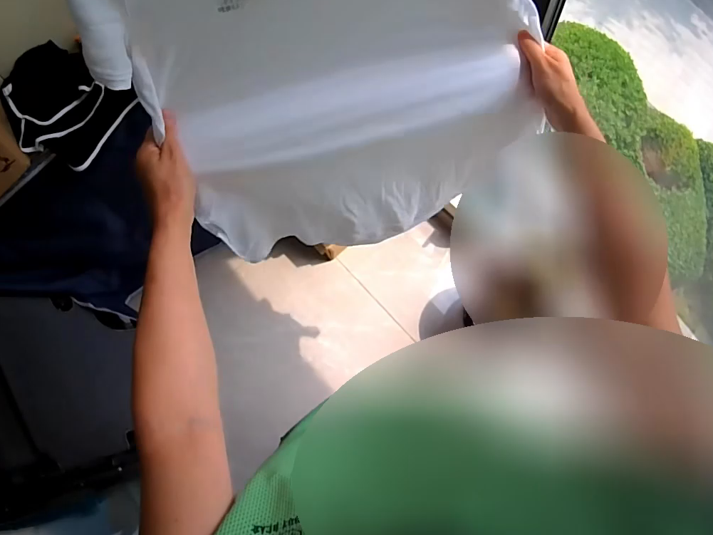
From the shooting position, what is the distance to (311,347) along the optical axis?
1.353 m

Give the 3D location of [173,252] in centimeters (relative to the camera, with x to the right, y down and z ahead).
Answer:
(-16.7, -1.0, 37.9)

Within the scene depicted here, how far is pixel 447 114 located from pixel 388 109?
7.4 cm

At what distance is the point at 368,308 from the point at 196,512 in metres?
1.175

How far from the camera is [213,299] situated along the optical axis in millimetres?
1327

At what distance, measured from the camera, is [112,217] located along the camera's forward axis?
1019mm

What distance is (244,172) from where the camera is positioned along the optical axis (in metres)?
0.465

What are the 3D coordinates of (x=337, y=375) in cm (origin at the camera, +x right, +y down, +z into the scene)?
(-5.5, 33.3, 131.8)

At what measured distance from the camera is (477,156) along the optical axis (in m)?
0.555

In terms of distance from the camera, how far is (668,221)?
3913 mm

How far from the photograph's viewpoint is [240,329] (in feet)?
4.275

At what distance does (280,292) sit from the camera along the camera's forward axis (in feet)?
4.616

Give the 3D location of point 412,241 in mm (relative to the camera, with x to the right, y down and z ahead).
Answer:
(189, -85, 1481)

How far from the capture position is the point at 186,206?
404 mm

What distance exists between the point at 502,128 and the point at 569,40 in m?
4.204

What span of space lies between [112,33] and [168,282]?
21.9 centimetres
